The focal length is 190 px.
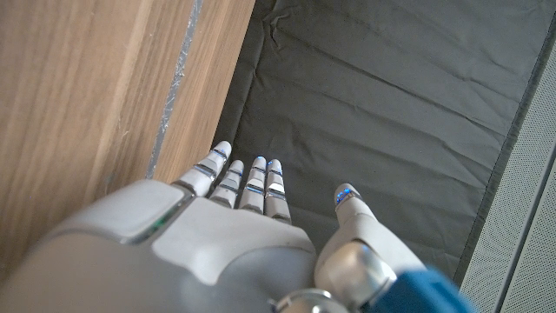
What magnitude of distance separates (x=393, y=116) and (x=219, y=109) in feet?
1.541

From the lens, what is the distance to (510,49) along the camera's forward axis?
56.2 cm

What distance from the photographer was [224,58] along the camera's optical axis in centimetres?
38.9

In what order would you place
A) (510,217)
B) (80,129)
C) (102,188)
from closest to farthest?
(80,129), (102,188), (510,217)

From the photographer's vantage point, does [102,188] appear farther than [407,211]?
No

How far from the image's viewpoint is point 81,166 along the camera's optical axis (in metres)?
0.145

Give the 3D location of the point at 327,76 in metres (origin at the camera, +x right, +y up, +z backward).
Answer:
(0.125, 0.213, -0.518)

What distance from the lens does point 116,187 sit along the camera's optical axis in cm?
19.1

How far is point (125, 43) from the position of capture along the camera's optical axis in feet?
0.492

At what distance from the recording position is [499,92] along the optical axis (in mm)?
569

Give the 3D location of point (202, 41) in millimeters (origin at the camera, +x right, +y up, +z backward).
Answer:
(-111, 159, -274)

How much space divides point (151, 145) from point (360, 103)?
1.624 feet

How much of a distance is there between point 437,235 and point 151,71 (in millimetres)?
766

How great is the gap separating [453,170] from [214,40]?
69.7 centimetres

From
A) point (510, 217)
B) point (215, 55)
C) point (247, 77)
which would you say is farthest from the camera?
point (510, 217)

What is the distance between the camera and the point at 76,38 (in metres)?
0.115

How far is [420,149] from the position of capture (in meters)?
0.557

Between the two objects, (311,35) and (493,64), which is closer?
(311,35)

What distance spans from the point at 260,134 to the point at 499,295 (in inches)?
59.55

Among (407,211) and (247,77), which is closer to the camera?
(247,77)

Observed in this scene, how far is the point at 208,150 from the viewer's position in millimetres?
473

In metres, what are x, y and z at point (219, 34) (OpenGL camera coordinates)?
(-0.103, 0.199, -0.325)

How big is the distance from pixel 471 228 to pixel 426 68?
464 mm
